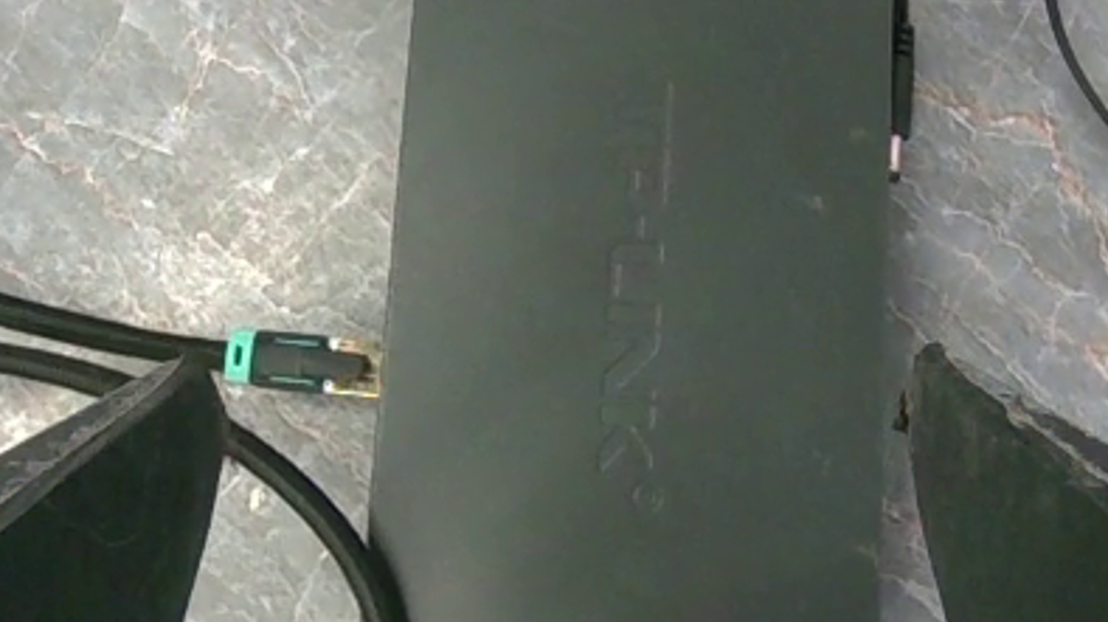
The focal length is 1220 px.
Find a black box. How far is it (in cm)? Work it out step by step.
Position in the image: (634, 403)
Endpoints: (392, 285), (884, 306)
Apparent size = √((884 − 392)² + (306 − 285)²) = 492 px
Physical size ≈ 9.8 cm
Depth = focal length × physical size ÷ apparent size = 1220 × 9.8 ÷ 492 = 24.3 cm
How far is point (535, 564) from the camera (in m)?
0.23
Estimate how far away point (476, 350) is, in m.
0.24
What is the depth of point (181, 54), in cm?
28.3
